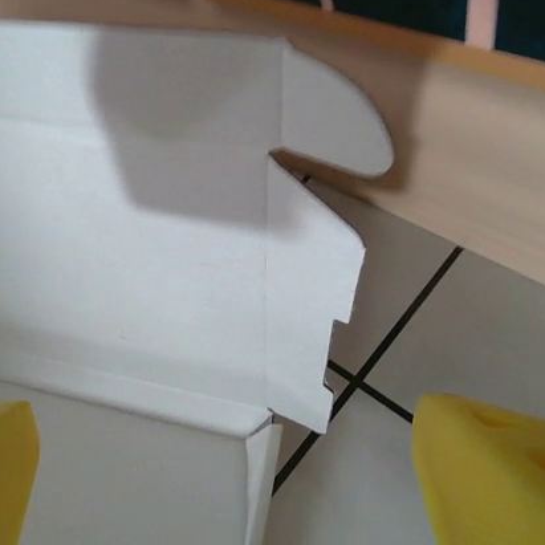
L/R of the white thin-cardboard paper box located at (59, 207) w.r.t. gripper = left
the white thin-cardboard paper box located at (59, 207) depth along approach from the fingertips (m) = 0.08
